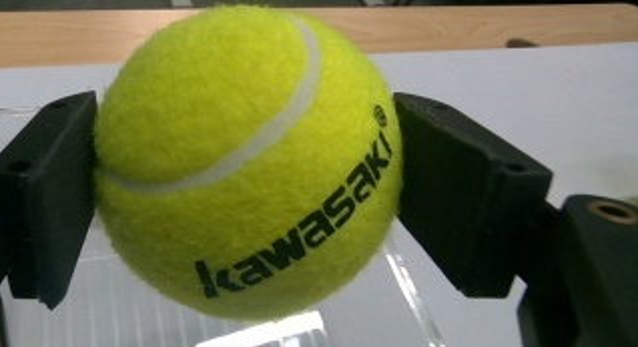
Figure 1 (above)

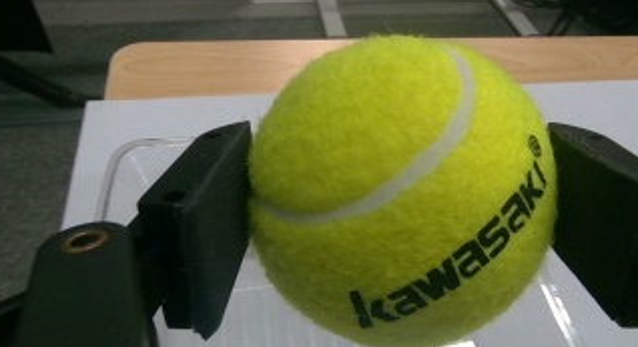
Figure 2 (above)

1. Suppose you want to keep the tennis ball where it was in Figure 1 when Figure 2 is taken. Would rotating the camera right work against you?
no
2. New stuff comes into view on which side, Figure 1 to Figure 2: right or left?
left
